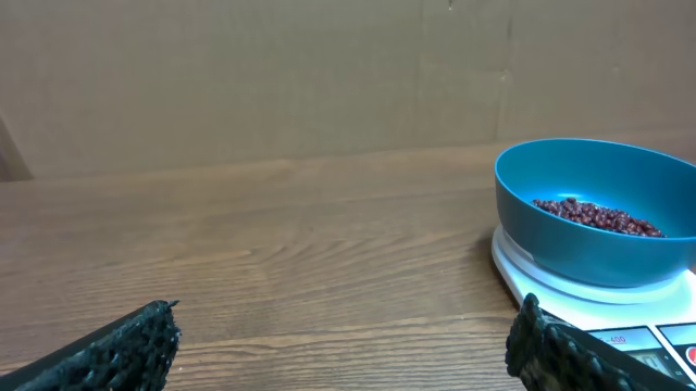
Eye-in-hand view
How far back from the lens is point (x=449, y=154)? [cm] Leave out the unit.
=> 58.2
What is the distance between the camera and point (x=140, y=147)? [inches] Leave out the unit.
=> 23.1
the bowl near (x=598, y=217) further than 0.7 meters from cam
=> no
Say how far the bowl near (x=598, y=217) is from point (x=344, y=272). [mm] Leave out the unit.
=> 242
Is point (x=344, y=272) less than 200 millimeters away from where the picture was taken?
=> no
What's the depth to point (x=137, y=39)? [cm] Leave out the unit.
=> 50.7
